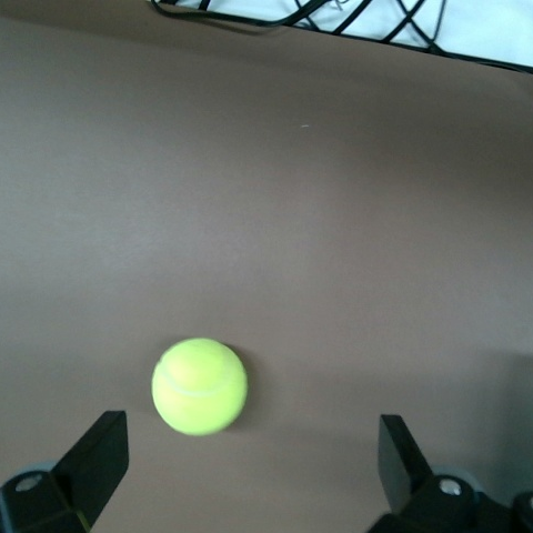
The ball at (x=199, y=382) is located 16 centimeters from the end effector's fingertips.
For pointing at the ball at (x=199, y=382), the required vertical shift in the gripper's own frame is down.
